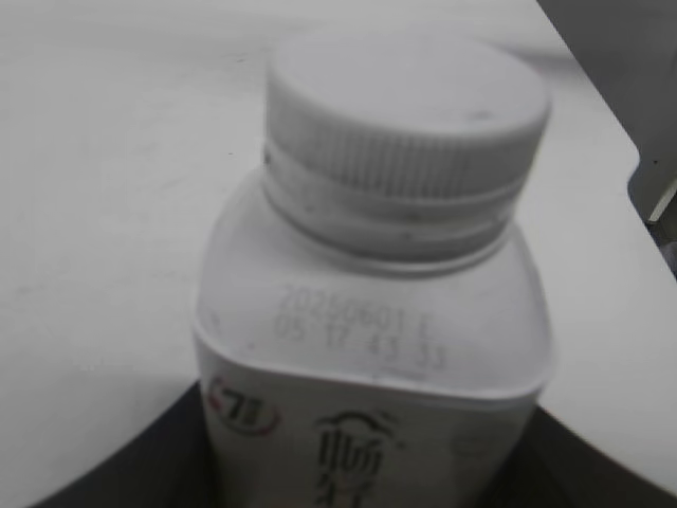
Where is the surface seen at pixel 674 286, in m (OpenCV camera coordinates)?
(0.136, 0.020, 0.213)

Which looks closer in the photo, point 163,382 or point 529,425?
point 529,425

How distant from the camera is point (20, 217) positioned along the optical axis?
20.7 cm

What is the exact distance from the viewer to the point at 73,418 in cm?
14.5

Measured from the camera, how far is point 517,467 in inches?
3.15

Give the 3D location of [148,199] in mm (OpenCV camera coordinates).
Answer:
(-81, -16, 223)

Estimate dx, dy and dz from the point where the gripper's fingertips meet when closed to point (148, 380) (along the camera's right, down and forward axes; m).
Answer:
(-0.059, 0.008, 0.037)

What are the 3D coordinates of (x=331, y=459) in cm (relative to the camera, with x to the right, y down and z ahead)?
(-0.1, 3.4, 8.0)

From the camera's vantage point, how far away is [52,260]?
0.191 m

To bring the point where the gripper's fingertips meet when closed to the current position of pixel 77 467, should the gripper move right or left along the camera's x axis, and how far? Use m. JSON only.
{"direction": "left", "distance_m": 0.070}

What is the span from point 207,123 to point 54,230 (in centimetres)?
10.0

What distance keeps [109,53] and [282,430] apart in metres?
0.316

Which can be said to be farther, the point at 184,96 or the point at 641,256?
the point at 184,96

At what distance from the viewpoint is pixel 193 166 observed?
0.800 ft

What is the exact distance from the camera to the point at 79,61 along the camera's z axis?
31.5 centimetres

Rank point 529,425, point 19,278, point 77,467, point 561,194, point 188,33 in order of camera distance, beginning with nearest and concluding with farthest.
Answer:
1. point 529,425
2. point 77,467
3. point 19,278
4. point 561,194
5. point 188,33

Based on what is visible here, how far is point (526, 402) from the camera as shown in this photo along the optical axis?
9.3 cm

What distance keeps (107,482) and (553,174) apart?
0.249m

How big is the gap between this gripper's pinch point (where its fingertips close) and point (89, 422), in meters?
0.077

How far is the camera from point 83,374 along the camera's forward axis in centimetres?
15.6

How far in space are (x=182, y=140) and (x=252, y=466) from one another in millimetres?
205

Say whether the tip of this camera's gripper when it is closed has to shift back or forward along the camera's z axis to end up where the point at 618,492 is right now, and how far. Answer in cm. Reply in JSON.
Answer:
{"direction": "back", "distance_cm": 5.2}

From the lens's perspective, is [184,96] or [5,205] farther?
[184,96]

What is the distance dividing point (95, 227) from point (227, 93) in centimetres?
12.7

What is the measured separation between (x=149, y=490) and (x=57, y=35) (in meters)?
0.353

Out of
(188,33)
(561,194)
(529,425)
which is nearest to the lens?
(529,425)

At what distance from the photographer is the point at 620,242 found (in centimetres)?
23.0
